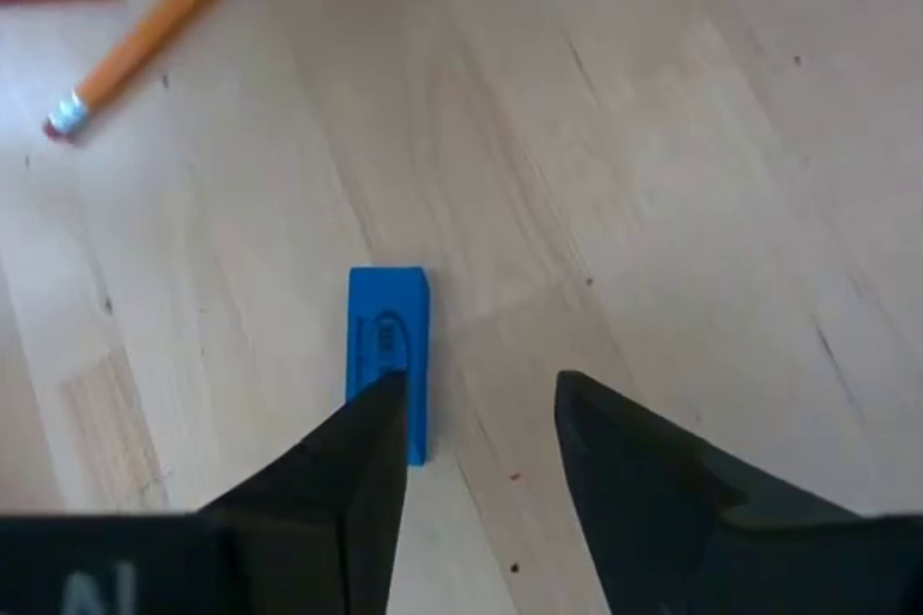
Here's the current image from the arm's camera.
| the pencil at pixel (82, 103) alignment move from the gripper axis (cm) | 13.2 to the left, then 5.4 up |
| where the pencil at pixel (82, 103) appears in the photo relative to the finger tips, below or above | above |
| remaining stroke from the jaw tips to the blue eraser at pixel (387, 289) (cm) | 3.6 |
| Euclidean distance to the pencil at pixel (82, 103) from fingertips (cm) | 17.9 |
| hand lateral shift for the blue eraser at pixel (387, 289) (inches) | 0.8 to the left |
